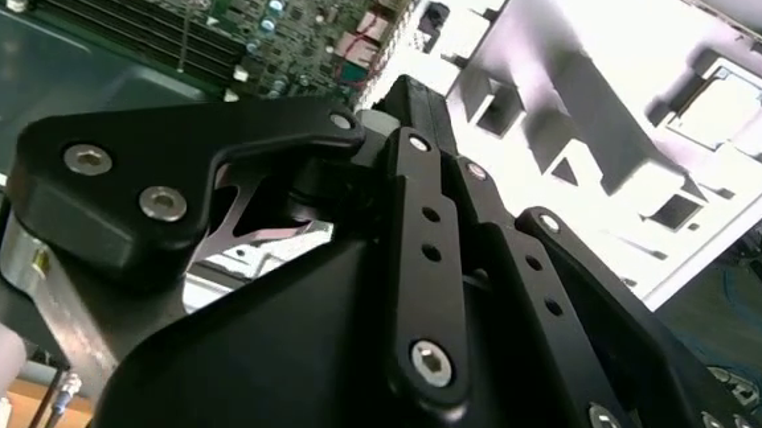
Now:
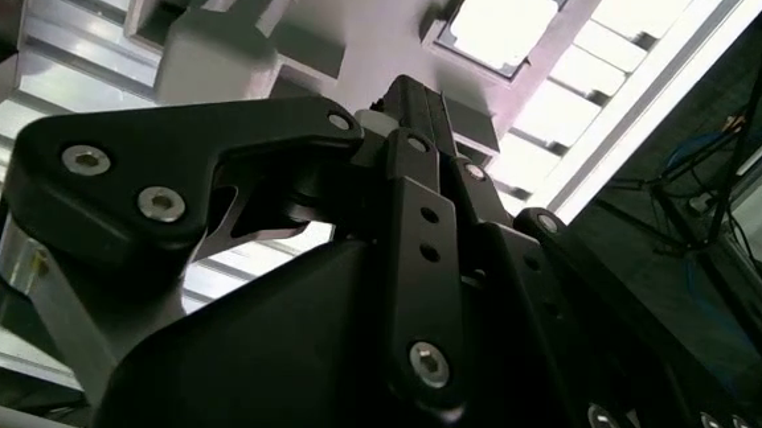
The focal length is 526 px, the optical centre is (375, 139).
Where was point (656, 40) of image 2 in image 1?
out of view
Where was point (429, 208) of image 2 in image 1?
on the gripper
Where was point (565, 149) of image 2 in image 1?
[732, 195]
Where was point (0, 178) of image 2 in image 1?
hidden
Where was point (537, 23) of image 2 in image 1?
[743, 116]
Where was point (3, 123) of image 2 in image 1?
hidden
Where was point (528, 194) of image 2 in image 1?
[698, 227]
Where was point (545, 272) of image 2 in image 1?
on the gripper
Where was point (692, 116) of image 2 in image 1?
hidden
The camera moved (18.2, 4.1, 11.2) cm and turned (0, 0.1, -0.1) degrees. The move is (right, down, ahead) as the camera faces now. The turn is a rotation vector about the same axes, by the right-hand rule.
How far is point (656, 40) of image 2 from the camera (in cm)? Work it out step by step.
Same point in image 1: out of view, so can't triangulate
Depth by eye ≈ 28.8 cm
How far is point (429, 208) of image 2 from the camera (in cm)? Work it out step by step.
Same point in image 1: it moves with the camera, so can't triangulate
Depth by eye ≈ 9.6 cm
